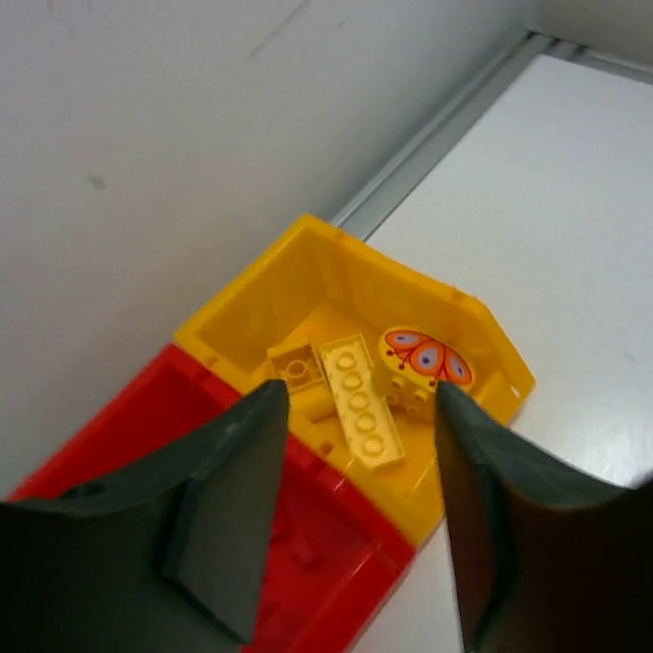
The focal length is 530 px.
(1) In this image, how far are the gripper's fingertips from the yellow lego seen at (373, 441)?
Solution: 191 mm
